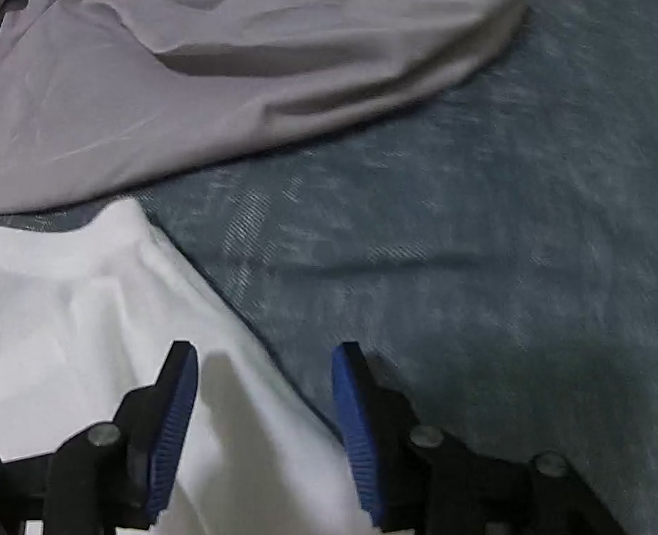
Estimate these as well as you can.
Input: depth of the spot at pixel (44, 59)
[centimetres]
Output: 17.9cm
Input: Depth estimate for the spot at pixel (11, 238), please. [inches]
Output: 6.0in
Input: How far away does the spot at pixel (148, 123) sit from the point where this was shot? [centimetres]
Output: 16.8cm
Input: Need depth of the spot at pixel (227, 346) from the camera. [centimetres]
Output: 12.3cm
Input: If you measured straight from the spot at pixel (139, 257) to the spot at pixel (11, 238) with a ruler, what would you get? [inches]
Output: 3.0in
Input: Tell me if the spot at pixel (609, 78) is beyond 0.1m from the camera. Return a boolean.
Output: true
